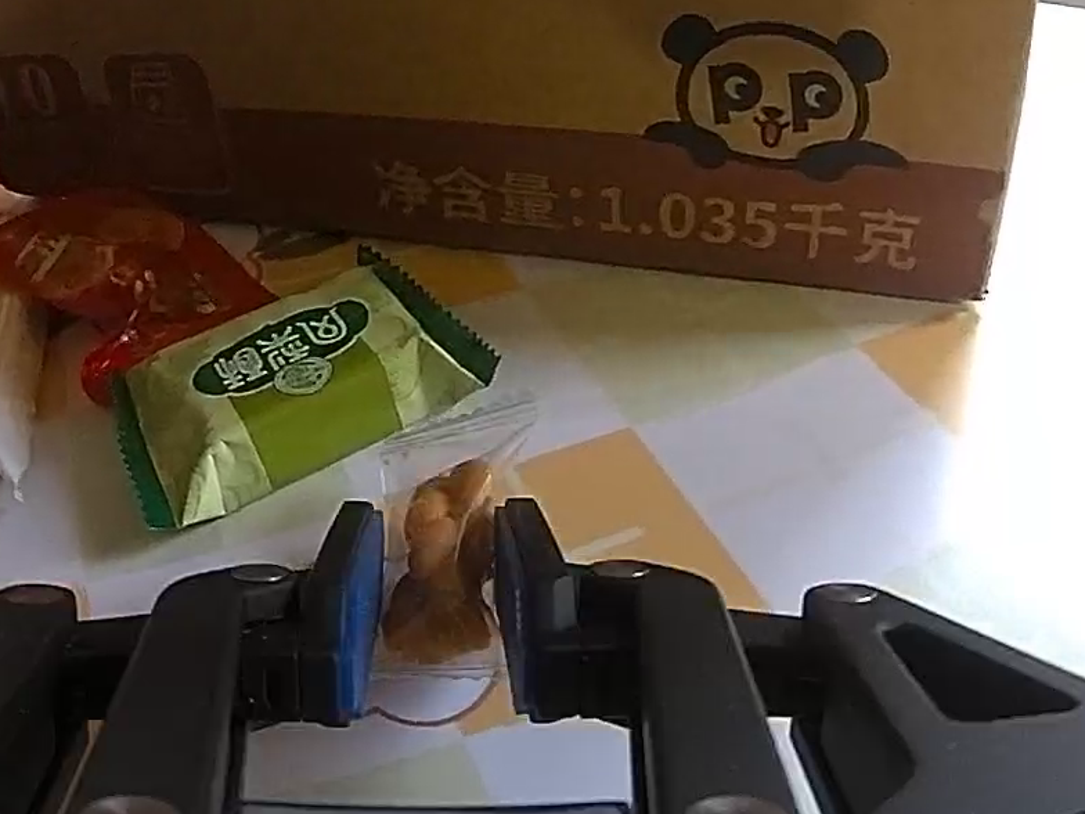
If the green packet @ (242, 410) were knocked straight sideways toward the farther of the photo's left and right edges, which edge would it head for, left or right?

right

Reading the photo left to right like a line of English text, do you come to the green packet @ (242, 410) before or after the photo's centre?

before

